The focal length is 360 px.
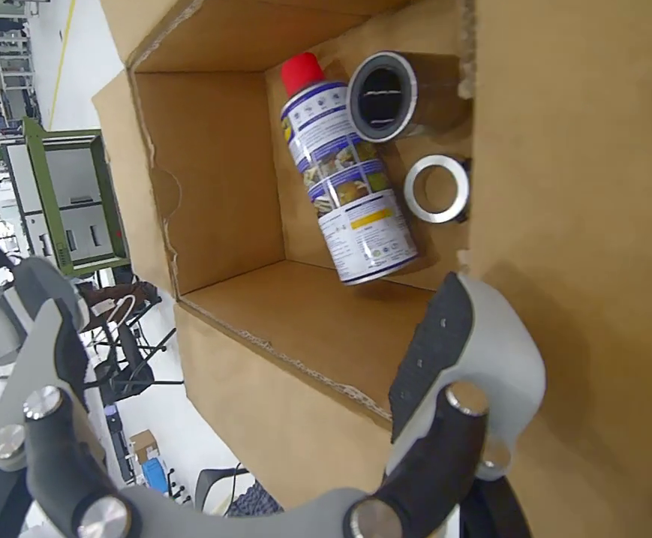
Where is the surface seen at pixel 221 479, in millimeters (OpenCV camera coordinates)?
(-310, 633, 1011)

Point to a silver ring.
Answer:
(437, 188)

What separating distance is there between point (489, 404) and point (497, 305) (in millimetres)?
23

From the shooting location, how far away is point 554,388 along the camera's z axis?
0.391 feet

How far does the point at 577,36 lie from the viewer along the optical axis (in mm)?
93

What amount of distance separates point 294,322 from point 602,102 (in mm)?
236

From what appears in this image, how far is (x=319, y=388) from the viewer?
0.712 ft

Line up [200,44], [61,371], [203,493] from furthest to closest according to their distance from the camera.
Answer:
[203,493]
[200,44]
[61,371]

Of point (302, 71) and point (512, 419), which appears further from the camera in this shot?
point (302, 71)

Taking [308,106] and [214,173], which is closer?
[308,106]

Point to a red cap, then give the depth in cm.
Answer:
(303,73), 27.7 cm

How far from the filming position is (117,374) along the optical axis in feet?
8.28

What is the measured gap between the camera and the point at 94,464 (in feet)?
0.20

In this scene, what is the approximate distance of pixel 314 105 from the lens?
269 mm

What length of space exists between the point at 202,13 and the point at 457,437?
253 mm

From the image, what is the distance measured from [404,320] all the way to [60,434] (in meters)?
0.25

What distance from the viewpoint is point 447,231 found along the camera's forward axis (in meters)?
0.29

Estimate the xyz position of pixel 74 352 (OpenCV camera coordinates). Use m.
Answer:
(-0.070, 0.023, 0.088)

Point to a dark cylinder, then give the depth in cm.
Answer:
(381, 97), 23.3 cm

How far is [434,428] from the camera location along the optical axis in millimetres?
73
